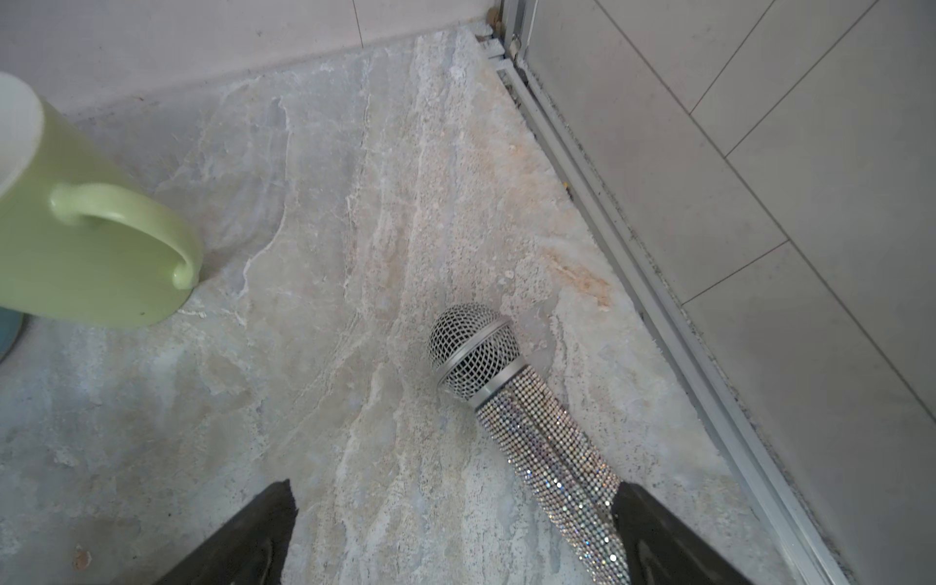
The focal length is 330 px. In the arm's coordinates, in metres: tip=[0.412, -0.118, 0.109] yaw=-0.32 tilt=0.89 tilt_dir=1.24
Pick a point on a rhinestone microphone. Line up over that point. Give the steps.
Rhinestone microphone: pixel (527, 420)
Going straight down, the gripper lands at: (452, 484)
Error right in the image ≈ 0.035 m
Error up in the image ≈ 0.026 m
Image right, in the arm's axes = (cos(yaw), sin(yaw)) = (cos(-0.32), sin(-0.32)) = (0.949, -0.315)
Image up, in the arm's axes = (-sin(yaw), cos(yaw)) = (0.315, 0.949)
Move = error right × image right + error up × image up = 0.035 × (0.949, -0.315) + 0.026 × (0.315, 0.949) = (0.041, 0.014) m
Goal = tip + move = (0.412, -0.118) + (0.041, 0.014) = (0.453, -0.104) m
Distance to move = √(0.041² + 0.014²) = 0.043 m
Lined up already (within 0.02 m)? 0.043 ≥ 0.02, so no
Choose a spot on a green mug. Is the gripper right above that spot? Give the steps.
Green mug: pixel (76, 243)
Going straight down, the gripper lands at: (452, 484)
Error right in the image ≈ -0.165 m
Error up in the image ≈ 0.090 m
Image right, in the arm's axes = (cos(yaw), sin(yaw)) = (cos(-0.32), sin(-0.32)) = (0.949, -0.315)
Image up, in the arm's axes = (-sin(yaw), cos(yaw)) = (0.315, 0.949)
Move = error right × image right + error up × image up = -0.165 × (0.949, -0.315) + 0.090 × (0.315, 0.949) = (-0.128, 0.137) m
Goal = tip + move = (0.412, -0.118) + (-0.128, 0.137) = (0.284, 0.019) m
Distance to move = √((-0.128)² + 0.137²) = 0.187 m
Lined up (within 0.02 m)? 0.187 ≥ 0.02, so no
